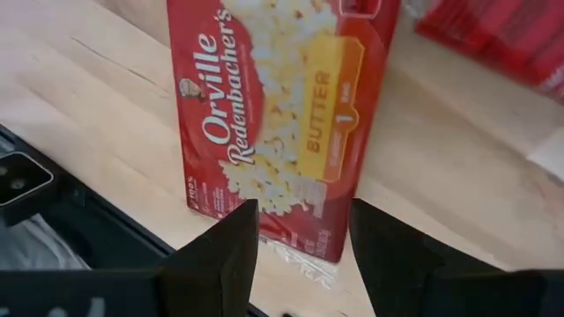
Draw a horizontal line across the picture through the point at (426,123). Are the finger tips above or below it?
In the picture, the finger tips are below the point at (426,123).
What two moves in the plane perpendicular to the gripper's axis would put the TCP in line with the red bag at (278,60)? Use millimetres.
It's 11 mm to the left and 53 mm up in the gripper's frame.
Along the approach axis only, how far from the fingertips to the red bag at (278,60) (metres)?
About 0.024 m, forward only.
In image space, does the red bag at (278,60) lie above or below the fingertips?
In the camera image, the red bag at (278,60) is above the fingertips.
